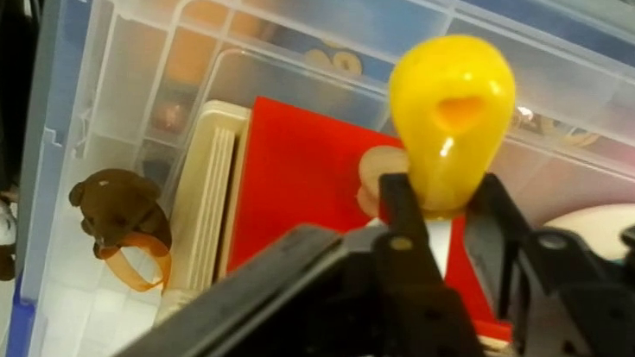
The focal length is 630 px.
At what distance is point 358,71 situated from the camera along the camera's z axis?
27.8cm

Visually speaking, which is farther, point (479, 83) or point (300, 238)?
point (479, 83)

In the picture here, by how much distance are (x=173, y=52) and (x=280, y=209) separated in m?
0.09

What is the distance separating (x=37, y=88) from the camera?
0.33 meters

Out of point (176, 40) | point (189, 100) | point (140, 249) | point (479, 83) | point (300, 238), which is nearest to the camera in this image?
point (300, 238)

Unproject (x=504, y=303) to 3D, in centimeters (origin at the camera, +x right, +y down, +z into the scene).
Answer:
(4.2, 2.8, 14.2)

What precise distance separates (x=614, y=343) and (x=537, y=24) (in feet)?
0.65

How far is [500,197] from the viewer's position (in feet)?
0.50

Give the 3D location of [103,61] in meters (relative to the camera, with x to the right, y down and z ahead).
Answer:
(-0.093, -0.051, 0.278)

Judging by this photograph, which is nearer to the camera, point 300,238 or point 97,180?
point 300,238

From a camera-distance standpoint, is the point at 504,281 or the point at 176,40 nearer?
the point at 504,281

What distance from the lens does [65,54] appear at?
280 millimetres

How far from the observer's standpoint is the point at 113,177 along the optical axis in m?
0.31

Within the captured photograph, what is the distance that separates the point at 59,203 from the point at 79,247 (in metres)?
0.04

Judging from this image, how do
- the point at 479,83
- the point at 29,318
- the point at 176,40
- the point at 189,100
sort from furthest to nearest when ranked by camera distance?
1. the point at 29,318
2. the point at 189,100
3. the point at 176,40
4. the point at 479,83

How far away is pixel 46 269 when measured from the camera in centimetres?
40.4

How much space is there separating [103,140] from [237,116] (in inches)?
3.08

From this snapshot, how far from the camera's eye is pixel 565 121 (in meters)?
0.29

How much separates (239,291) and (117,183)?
0.702 feet

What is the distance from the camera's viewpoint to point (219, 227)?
0.826ft

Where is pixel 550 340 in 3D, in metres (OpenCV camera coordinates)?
(0.040, 0.028, 0.110)

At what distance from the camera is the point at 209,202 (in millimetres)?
258

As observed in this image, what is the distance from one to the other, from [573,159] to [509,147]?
1.37 inches
